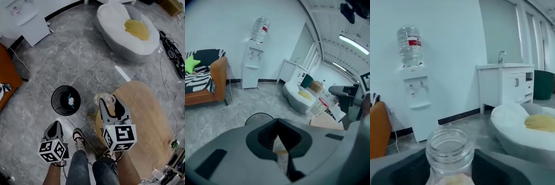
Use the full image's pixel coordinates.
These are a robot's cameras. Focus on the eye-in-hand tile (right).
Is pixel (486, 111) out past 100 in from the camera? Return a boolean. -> False
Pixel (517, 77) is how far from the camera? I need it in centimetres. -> Roughly 139.6 cm
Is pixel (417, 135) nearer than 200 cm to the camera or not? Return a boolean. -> True
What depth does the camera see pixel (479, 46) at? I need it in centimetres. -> Roughly 156.4 cm
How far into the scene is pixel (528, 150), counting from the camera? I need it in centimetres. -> Roughly 58.4 cm
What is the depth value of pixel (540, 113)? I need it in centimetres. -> Roughly 102.4 cm
